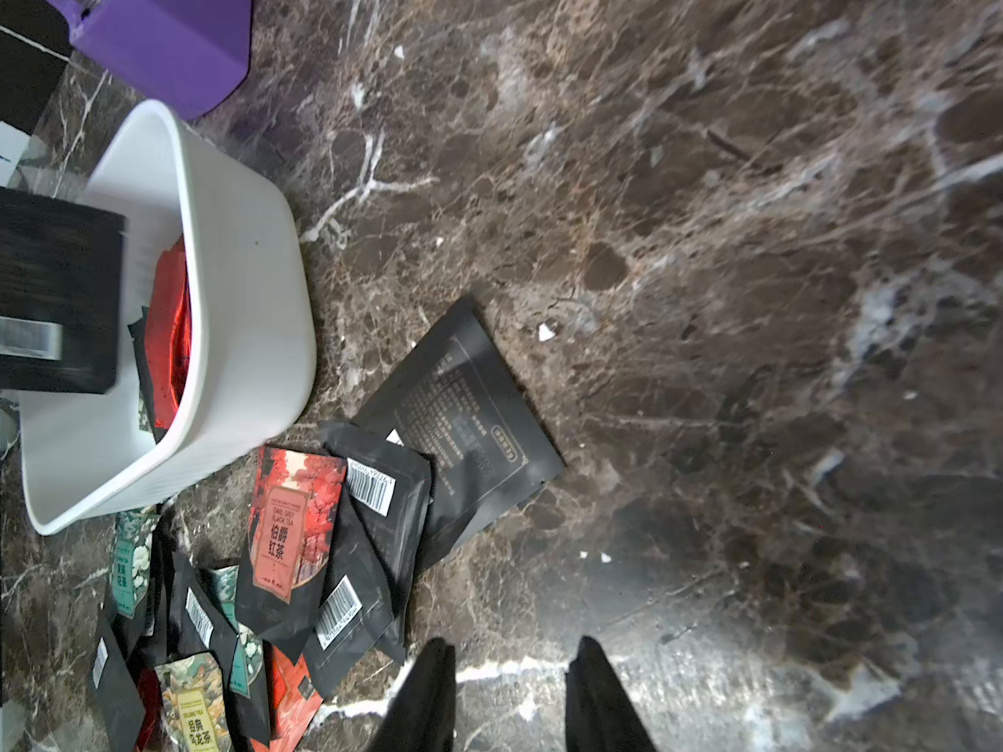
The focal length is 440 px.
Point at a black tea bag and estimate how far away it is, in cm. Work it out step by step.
Pixel: (447, 406)
Edges: (403, 360), (492, 520)
Apparent size = sqrt((492 - 403)^2 + (520 - 360)^2) = 183 px
Actual size: about 7.8 cm
Depth = focal length * actual size / apparent size = 440 * 7.8 / 183 = 18.8 cm
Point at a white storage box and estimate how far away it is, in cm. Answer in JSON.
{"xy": [95, 466], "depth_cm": 29.9}
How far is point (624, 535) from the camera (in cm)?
14.8
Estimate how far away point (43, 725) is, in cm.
44.5
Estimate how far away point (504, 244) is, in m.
0.178
